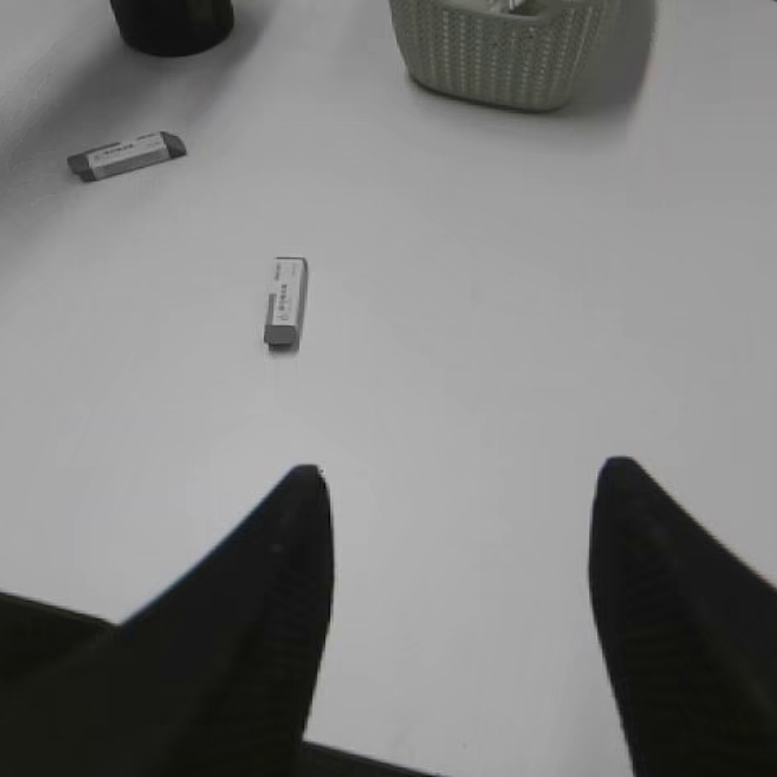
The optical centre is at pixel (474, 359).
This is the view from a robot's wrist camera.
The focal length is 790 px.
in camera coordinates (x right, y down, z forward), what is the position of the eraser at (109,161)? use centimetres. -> (-21.0, -11.3, 46.0)
